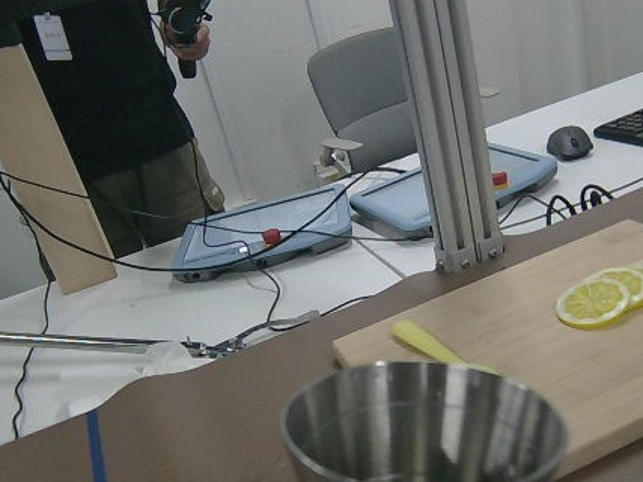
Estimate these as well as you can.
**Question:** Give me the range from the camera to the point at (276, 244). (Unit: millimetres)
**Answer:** 1097 millimetres.

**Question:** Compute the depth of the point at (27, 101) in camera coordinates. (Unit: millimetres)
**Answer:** 1118 millimetres.

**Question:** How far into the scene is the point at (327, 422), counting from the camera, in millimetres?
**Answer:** 209 millimetres.

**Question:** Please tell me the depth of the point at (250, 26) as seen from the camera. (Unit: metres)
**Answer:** 2.509 metres.

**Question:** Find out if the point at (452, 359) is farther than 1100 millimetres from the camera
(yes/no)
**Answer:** No.

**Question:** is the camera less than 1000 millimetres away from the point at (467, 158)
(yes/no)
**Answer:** Yes.

